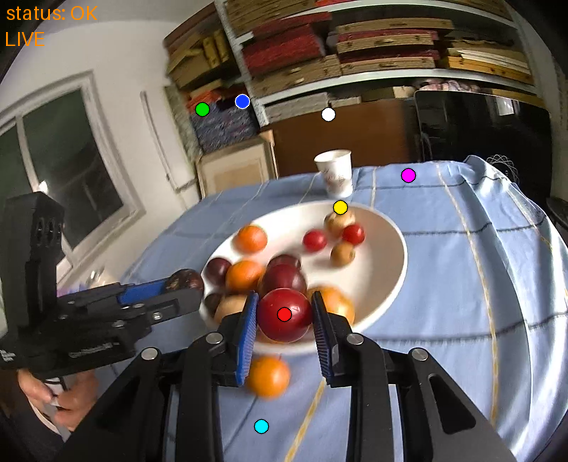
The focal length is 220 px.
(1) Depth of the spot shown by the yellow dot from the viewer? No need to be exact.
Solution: Along the camera's viewing axis, the spot shown by the yellow dot is 31 cm out.
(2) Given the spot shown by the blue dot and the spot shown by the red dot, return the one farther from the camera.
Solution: Comparing the spot shown by the blue dot with the spot shown by the red dot, the object at greater depth is the spot shown by the blue dot.
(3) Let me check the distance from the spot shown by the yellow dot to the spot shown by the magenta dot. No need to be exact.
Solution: distance from the spot shown by the yellow dot to the spot shown by the magenta dot is roughly 24 cm
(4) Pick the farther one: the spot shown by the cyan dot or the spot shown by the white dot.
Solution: Of the spot shown by the cyan dot and the spot shown by the white dot, the more remote from the camera is the spot shown by the white dot.
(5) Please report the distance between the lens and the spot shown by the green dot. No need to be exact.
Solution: The range from the camera to the spot shown by the green dot is 135 cm.
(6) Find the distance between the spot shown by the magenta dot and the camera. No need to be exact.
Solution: The z-distance from the camera to the spot shown by the magenta dot is 41 cm.
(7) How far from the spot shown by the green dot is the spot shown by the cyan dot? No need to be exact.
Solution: The vector from the spot shown by the cyan dot to the spot shown by the green dot has a length of 179 cm.
